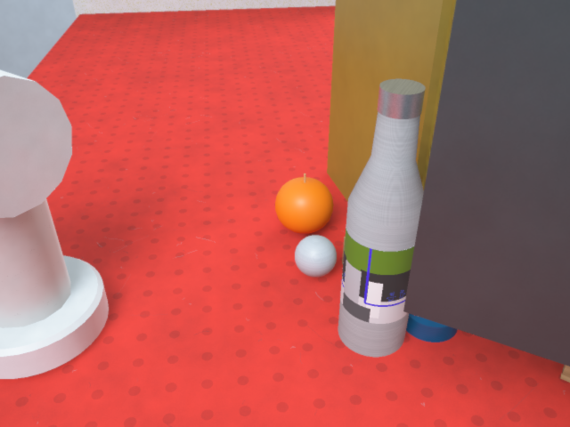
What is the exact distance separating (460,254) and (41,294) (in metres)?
0.333

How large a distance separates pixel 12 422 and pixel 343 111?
0.459 m

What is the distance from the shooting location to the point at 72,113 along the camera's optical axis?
0.901m

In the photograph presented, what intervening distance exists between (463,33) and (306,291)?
0.338 m

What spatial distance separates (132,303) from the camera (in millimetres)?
513

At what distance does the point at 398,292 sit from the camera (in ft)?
1.378

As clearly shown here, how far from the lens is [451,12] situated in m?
0.407

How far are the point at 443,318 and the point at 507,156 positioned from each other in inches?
4.40

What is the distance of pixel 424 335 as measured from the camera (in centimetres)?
47.1

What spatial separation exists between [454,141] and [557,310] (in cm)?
10.7

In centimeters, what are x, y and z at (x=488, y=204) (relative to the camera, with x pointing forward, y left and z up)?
(26.8, -10.2, 0.5)

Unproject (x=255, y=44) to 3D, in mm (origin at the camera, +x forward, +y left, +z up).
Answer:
(1242, 70, 398)

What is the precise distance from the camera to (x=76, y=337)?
44.5cm

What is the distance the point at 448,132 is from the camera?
25.9 cm

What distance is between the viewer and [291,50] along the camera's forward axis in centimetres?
120.0

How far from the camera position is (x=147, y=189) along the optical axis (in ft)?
2.266

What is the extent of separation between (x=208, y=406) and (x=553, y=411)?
0.268 metres

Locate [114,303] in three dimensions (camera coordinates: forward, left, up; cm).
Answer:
(51.3, 16.5, -8.8)
